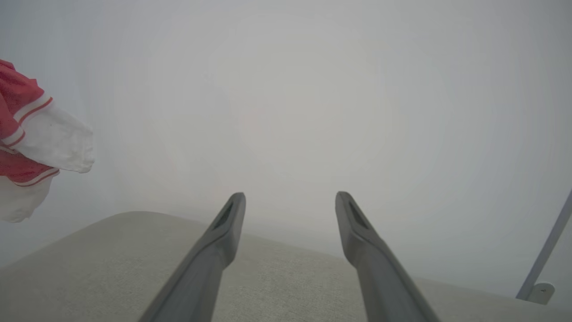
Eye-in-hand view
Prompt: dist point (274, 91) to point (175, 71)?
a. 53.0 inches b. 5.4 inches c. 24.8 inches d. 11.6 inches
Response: d.

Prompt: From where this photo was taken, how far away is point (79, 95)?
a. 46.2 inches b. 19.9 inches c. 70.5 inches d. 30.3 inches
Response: d.

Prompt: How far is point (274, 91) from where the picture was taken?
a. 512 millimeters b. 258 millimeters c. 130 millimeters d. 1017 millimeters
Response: a.

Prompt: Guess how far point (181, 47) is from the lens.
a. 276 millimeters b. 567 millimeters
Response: b.

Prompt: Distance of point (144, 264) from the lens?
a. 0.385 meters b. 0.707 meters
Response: a.

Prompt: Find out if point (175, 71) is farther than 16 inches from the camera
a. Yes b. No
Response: a.

